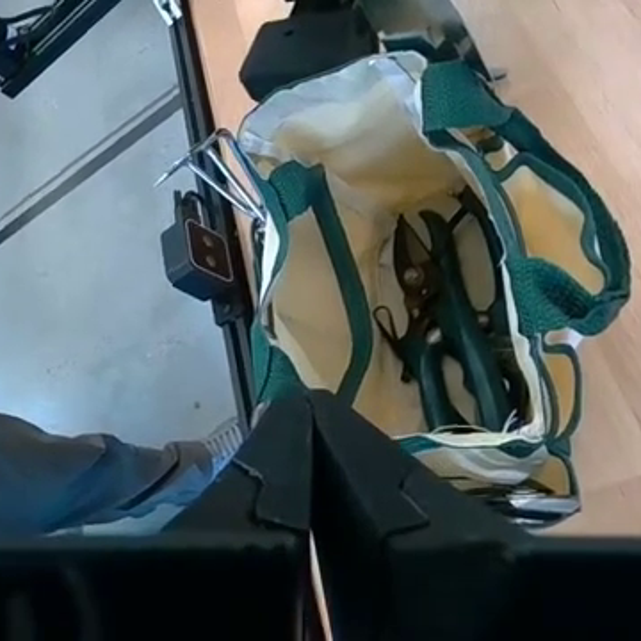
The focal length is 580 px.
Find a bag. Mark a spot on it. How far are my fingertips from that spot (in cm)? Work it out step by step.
Where the fingertips would meet: at (311, 415), depth ≈ 10.9 cm
Bag: at (387, 141), depth ≈ 29.0 cm
Forward = object depth − fingertip depth = 29.0 − 10.9 = 18.1 cm
Right of the fingertips ≈ 5.6 cm
Down from the fingertips ≈ -10.7 cm
Straight-line distance = √(forward² + right² + down²) = √(18.1² + 5.6² + (-10.7)²) = 21.8 cm
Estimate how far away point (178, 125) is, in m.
1.894
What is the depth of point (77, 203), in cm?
210.1
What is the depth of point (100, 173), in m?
2.072
